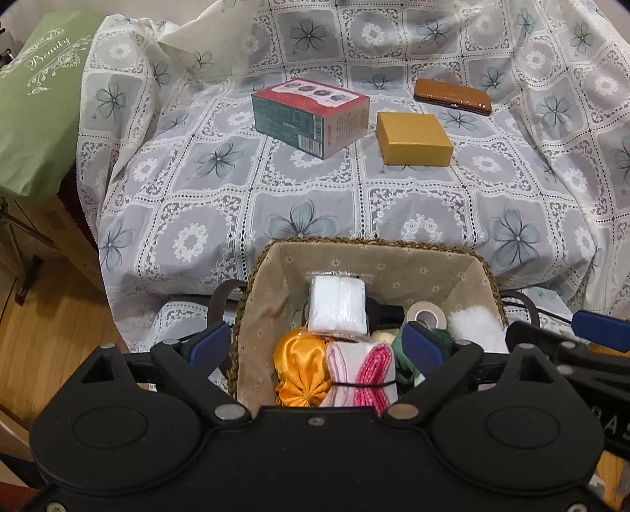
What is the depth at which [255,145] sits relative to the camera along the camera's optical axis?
1.268 ft

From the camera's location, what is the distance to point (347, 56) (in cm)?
47.6

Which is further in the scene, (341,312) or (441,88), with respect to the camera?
(441,88)

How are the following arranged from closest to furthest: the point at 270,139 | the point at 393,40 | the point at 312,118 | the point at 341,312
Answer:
the point at 341,312 → the point at 312,118 → the point at 270,139 → the point at 393,40

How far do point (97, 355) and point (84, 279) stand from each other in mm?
1312

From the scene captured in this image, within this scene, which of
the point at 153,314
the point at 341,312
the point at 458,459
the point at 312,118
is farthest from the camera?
the point at 153,314

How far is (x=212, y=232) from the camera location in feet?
0.974

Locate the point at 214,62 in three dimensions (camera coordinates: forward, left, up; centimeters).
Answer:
(49.2, 21.7, 40.9)

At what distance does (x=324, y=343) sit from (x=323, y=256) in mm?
84

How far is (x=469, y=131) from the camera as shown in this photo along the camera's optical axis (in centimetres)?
40.7

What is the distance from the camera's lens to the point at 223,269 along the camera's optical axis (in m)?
0.298

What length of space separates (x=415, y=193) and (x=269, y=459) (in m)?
0.300

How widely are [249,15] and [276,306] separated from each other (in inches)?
20.88

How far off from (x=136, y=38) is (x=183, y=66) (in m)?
0.136

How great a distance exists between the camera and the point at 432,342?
0.357 ft

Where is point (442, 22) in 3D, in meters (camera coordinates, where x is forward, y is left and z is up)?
(0.401, -0.245, 0.460)

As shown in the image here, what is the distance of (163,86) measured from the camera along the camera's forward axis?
0.473 m

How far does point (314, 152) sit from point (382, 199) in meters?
0.117

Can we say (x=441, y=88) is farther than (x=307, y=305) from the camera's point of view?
Yes

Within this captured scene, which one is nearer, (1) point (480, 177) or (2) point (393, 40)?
(1) point (480, 177)

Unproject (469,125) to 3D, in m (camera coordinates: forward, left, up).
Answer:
(0.417, -0.259, 0.224)

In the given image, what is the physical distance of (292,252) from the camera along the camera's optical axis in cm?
28.7

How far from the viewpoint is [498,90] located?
43.1 centimetres
